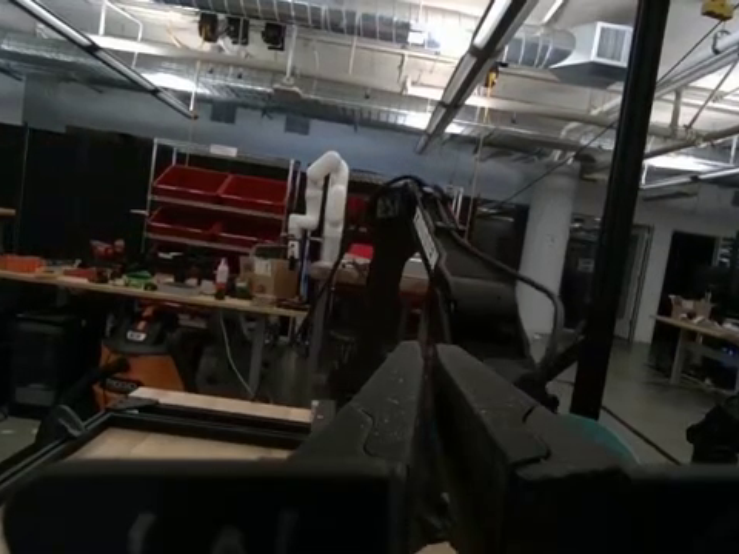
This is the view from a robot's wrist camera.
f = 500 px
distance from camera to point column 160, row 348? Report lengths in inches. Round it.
108 inches

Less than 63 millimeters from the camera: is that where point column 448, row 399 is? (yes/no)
no

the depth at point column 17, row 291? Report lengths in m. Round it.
2.97 meters

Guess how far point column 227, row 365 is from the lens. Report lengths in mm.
3347 millimeters

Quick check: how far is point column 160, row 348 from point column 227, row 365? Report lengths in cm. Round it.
66 centimeters

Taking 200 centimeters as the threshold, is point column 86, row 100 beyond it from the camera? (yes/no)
yes

